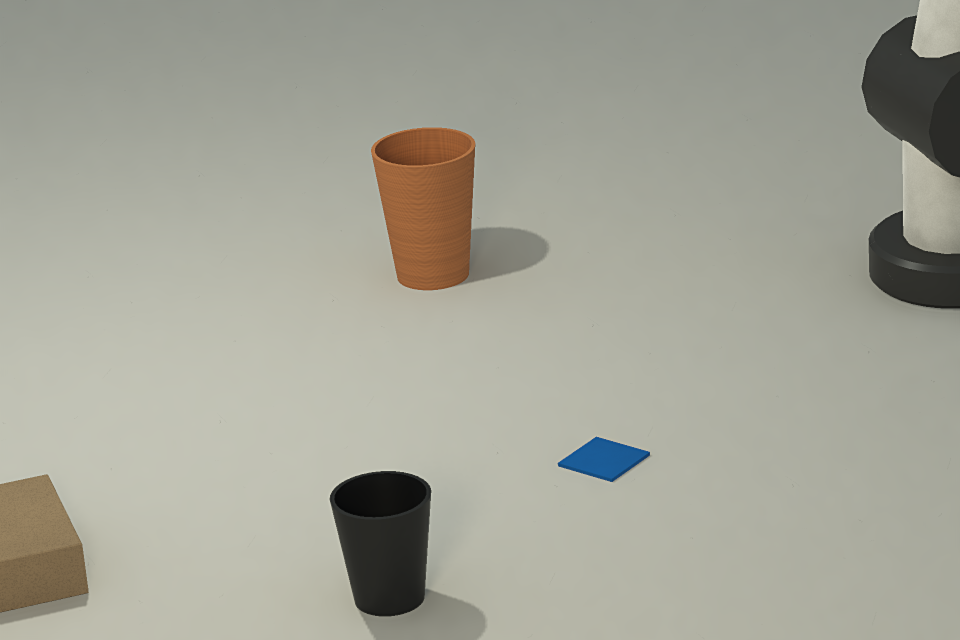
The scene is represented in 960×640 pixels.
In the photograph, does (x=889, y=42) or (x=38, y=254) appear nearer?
(x=889, y=42)

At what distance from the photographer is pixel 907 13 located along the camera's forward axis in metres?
2.998

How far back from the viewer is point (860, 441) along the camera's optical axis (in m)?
2.220

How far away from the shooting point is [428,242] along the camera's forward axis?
2.475 m

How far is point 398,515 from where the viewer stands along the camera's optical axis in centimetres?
200.6

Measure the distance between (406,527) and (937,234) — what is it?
59.1cm

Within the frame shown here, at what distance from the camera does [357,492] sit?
81.00 inches

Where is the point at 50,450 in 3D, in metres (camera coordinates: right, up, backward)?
(-0.308, -0.094, -2.288)

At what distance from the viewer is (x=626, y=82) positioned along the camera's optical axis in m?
2.881

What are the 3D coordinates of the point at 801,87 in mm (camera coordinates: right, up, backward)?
(287, 207, -2842)

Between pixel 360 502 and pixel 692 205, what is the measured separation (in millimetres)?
646

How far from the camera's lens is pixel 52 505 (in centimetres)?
213.0

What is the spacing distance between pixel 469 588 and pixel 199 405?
0.353 metres

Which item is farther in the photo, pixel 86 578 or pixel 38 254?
pixel 38 254

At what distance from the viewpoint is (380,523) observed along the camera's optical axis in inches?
78.91

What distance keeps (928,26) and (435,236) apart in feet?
1.355

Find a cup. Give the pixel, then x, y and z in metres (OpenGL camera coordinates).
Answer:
(427,203), at (-0.040, 0.090, -2.457)
